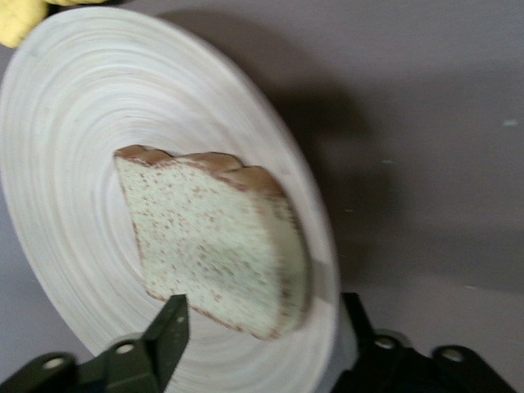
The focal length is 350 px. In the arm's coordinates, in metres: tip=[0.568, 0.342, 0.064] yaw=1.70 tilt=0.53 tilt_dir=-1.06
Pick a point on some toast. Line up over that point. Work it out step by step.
Toast: pixel (210, 234)
Going straight down, the gripper lands at: (285, 282)
Offset right in the image: about -0.052 m
Offset up in the image: about 0.015 m
Image right, in the arm's axes = (cos(yaw), sin(yaw)) = (cos(1.70), sin(1.70)) = (-0.129, 0.992)
Image up, in the arm's axes = (-sin(yaw), cos(yaw)) = (-0.992, -0.129)
Move = offset right * image right + offset up * image up = -0.052 * (-0.129, 0.992) + 0.015 * (-0.992, -0.129) = (-0.008, -0.054) m
Goal = tip + move = (0.568, 0.342) + (-0.008, -0.054) = (0.560, 0.288) m
Length of the move = sqrt((-0.008)^2 + (-0.054)^2) = 0.055 m
Lined up to begin with (within 0.02 m)? 0.055 >= 0.02, so no
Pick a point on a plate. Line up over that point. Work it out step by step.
Plate: pixel (71, 100)
Going straight down, the gripper lands at: (285, 282)
Offset right in the image: about -0.173 m
Offset up in the image: about 0.089 m
Image right, in the arm's axes = (cos(yaw), sin(yaw)) = (cos(1.70), sin(1.70)) = (-0.129, 0.992)
Image up, in the arm's axes = (-sin(yaw), cos(yaw)) = (-0.992, -0.129)
Move = offset right * image right + offset up * image up = -0.173 * (-0.129, 0.992) + 0.089 * (-0.992, -0.129) = (-0.066, -0.183) m
Goal = tip + move = (0.568, 0.342) + (-0.066, -0.183) = (0.502, 0.159) m
Length of the move = sqrt((-0.066)^2 + (-0.183)^2) = 0.195 m
Lined up to begin with (within 0.02 m)? 0.195 >= 0.02, so no
